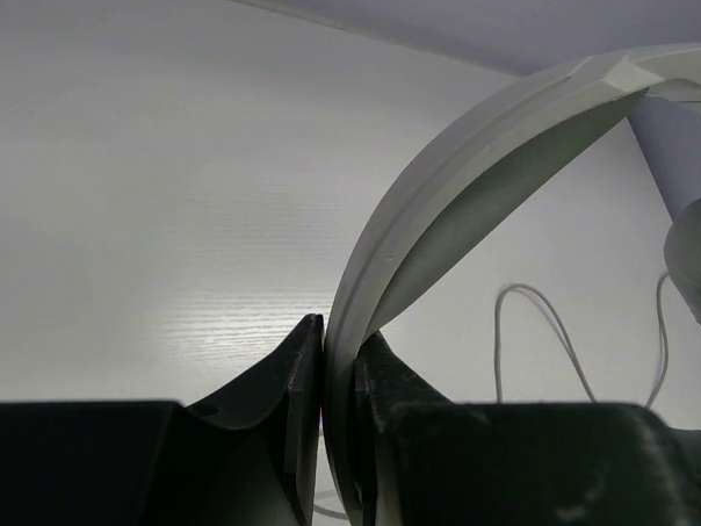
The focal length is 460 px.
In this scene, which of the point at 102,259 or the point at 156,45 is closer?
the point at 102,259

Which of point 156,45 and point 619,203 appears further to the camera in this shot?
point 619,203

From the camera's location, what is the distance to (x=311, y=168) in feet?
1.435

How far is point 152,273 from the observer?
0.335 metres

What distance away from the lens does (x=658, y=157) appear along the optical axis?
29.18 inches

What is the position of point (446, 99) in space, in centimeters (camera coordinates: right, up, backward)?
(12.0, 20.5, -57.2)

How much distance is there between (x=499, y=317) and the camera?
46.6cm

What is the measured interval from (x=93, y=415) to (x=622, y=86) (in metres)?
0.109

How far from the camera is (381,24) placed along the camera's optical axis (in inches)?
22.13

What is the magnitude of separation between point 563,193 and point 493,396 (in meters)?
0.319

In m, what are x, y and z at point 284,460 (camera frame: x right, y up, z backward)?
(-0.011, -0.033, -0.075)

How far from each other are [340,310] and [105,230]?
0.943 ft

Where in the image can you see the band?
[469, 187]

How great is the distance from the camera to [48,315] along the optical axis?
296 millimetres

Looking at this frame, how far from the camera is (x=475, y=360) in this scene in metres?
0.431

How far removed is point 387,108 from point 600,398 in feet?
1.303

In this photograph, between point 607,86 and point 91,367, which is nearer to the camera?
point 607,86

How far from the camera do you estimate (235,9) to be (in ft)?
1.565
